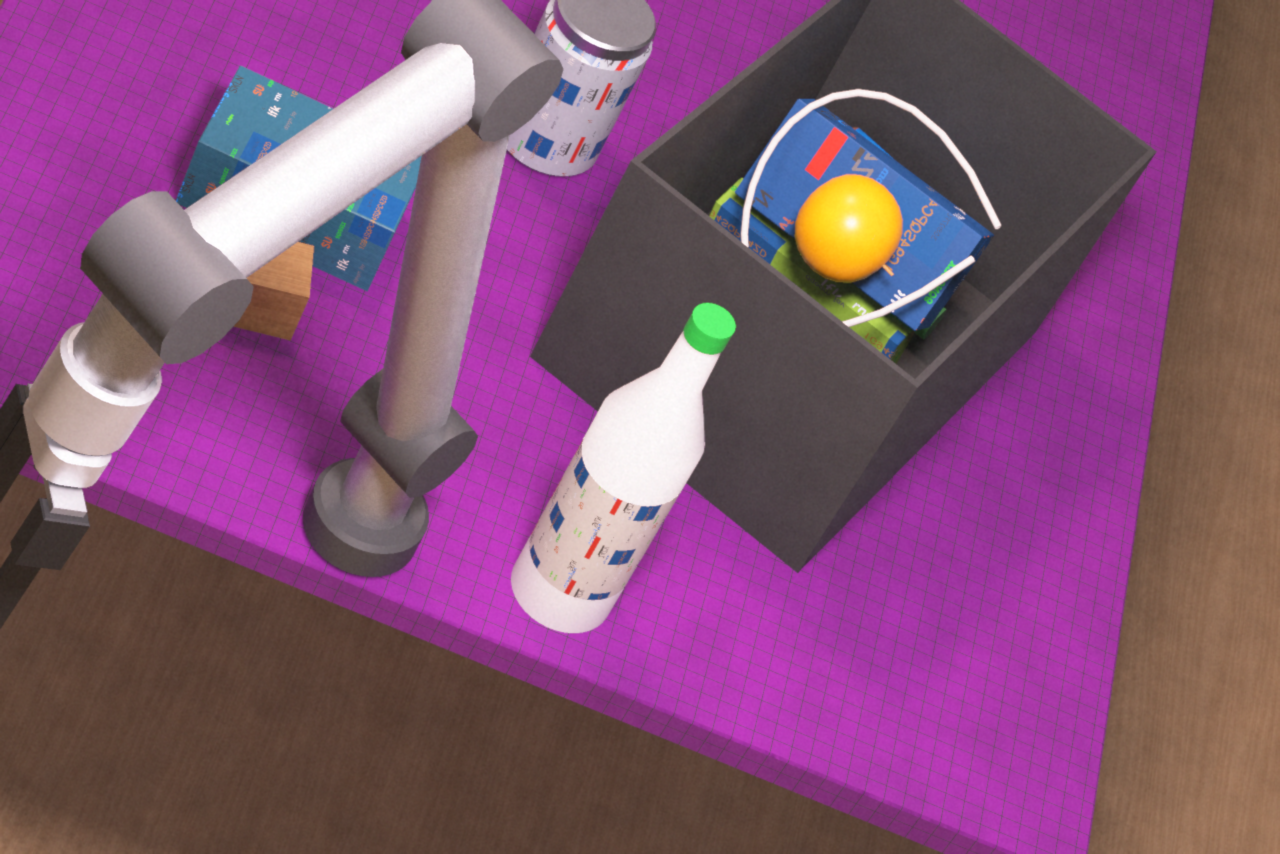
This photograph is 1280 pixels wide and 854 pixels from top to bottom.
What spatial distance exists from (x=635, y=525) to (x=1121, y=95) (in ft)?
2.945

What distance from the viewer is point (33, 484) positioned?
353.3cm

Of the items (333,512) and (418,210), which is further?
(333,512)

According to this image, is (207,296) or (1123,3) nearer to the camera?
(207,296)

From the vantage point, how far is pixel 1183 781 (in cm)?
383.2

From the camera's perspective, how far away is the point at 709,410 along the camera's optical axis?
8.552ft

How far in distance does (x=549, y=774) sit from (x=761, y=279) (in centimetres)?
112.7

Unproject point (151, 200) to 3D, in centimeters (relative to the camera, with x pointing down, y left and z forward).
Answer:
(-12.2, 26.3, 192.3)

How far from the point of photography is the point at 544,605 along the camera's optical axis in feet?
8.231

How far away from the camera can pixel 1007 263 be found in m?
2.874

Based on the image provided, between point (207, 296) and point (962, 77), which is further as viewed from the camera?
point (962, 77)

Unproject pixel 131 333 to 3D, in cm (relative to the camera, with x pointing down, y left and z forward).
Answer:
(-5.1, 27.5, 193.1)

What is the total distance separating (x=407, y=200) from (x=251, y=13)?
0.268m

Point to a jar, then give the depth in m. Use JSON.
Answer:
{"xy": [589, 81], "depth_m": 2.732}

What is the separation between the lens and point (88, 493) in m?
2.476

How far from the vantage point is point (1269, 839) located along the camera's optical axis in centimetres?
382.4

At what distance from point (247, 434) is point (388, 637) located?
41.55 inches

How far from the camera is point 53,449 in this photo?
1985 mm
